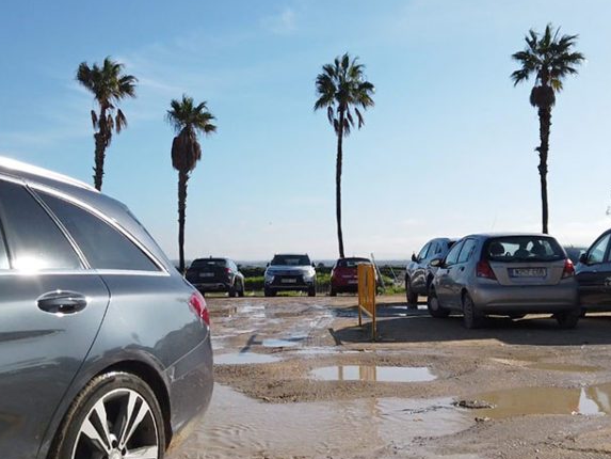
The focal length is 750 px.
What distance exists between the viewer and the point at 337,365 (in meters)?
8.27

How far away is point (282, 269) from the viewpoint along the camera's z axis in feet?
82.8

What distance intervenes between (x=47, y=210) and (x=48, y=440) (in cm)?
104

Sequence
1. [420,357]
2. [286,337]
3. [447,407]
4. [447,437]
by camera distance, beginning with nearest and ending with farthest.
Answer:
[447,437] → [447,407] → [420,357] → [286,337]

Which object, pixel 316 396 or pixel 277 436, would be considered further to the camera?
pixel 316 396

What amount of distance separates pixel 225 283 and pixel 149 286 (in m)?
20.9

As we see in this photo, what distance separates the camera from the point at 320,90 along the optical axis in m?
42.4

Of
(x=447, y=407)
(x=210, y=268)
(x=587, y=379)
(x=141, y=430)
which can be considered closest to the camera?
(x=141, y=430)

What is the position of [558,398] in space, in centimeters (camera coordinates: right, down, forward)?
(216, 145, 637)

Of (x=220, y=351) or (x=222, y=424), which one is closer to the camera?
(x=222, y=424)

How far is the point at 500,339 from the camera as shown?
10.4m

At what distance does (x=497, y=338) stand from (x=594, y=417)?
16.5 feet

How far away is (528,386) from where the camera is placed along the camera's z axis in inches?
271

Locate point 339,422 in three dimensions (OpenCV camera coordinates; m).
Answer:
(0.26, 1.46, 5.68)

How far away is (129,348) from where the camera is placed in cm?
340

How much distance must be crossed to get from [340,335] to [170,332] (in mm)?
7643

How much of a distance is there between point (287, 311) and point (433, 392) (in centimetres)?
991

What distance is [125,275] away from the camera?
3699mm

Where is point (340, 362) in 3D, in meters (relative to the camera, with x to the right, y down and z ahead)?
(0.40, 1.51, 8.48)

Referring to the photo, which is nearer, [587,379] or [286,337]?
[587,379]

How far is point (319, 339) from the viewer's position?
10.7 m

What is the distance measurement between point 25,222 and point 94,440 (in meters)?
0.98

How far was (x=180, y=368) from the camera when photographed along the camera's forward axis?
382cm
